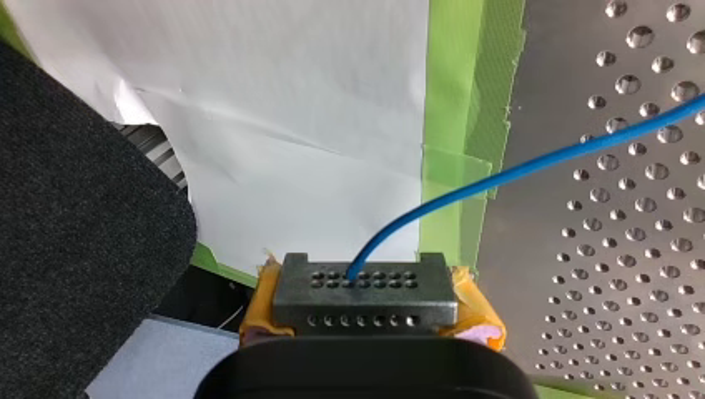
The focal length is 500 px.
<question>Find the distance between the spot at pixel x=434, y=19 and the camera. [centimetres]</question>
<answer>22.4 centimetres</answer>
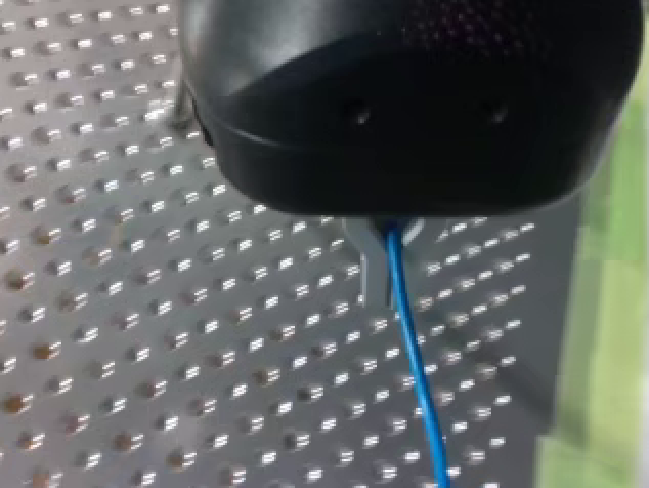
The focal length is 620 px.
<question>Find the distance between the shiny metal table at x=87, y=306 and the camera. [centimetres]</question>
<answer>23.9 centimetres</answer>
